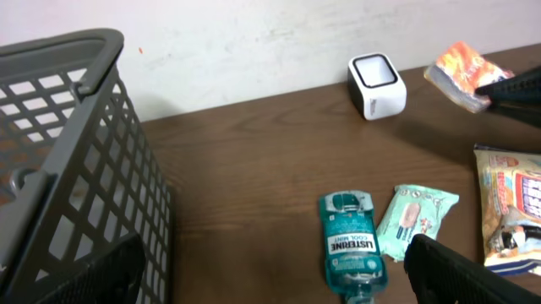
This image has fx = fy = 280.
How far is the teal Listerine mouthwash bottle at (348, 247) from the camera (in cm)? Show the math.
Real span ≈ 6.4 cm
Opposite edges: (325, 250), (377, 244)
Apparent span = √((377 - 325)² + (250 - 244)²) = 52 px
Depth = focal length · real span / apparent span = 280 · 6.4 / 52 = 34.5 cm
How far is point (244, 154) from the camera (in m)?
0.539
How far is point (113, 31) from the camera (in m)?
0.309
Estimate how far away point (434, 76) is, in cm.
31.1
